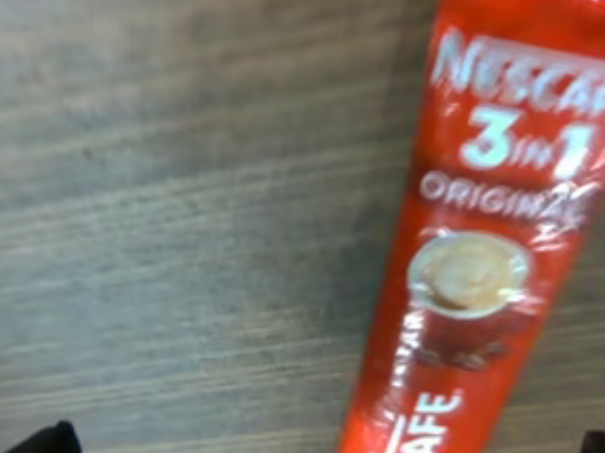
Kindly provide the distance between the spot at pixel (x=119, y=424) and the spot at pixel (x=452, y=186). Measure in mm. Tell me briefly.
About 98 mm apart.
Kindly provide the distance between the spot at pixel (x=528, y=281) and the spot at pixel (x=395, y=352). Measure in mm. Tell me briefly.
About 27 mm apart.
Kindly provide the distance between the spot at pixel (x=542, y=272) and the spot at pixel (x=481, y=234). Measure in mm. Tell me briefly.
About 12 mm apart.
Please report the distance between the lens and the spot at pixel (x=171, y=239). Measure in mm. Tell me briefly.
Estimated at 125 mm.
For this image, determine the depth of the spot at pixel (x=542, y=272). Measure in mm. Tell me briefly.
Its depth is about 105 mm.
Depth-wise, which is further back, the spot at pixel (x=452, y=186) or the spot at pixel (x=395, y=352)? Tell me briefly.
The spot at pixel (x=395, y=352), by depth.
